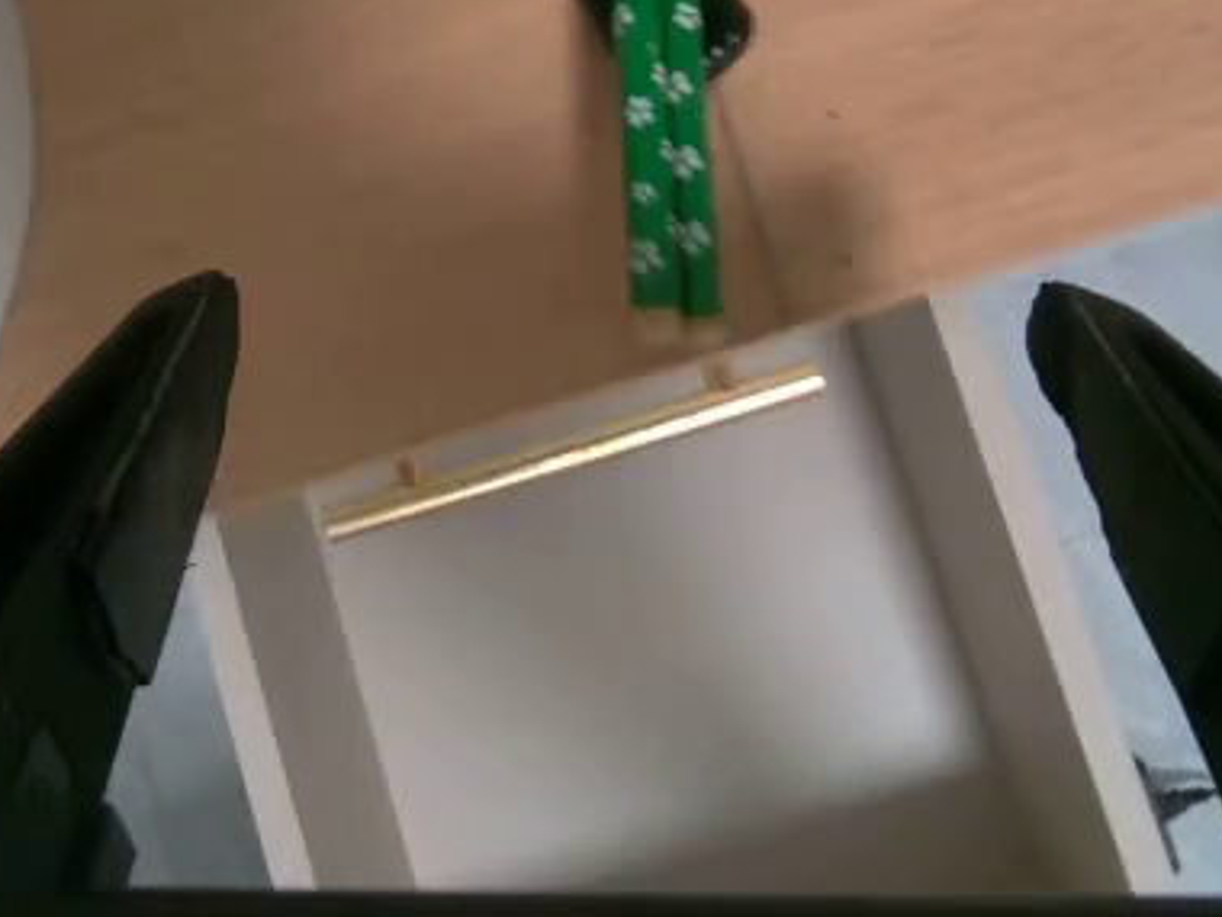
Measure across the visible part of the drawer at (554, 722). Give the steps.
True span ≈ 36.1 cm
Opposite edges: (251, 803), (1065, 588)
Span in pixels = √((1065 − 251)² + (803 − 588)²) = 842 px
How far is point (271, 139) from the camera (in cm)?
19.3
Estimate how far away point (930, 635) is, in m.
0.576
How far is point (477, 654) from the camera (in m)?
0.591
